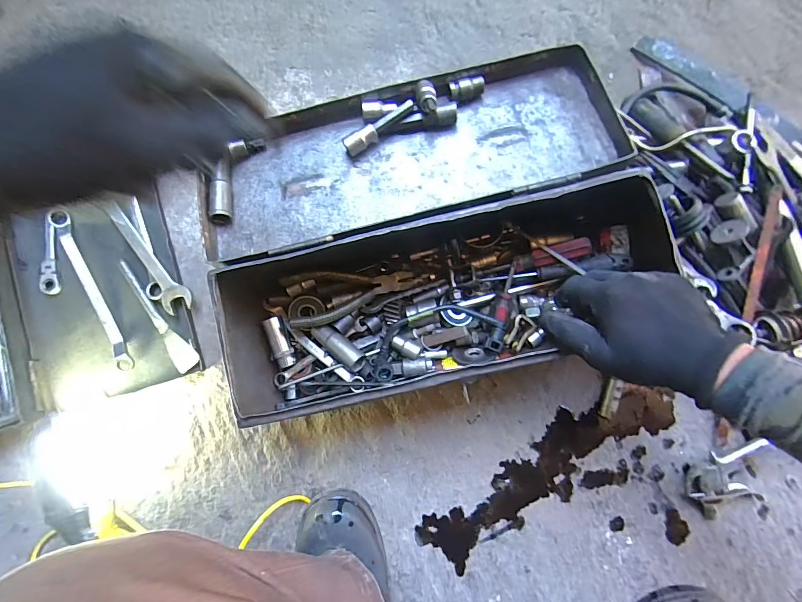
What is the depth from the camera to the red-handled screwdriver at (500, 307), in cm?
45.6
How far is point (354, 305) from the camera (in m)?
0.447
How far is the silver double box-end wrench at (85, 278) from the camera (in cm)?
50.9
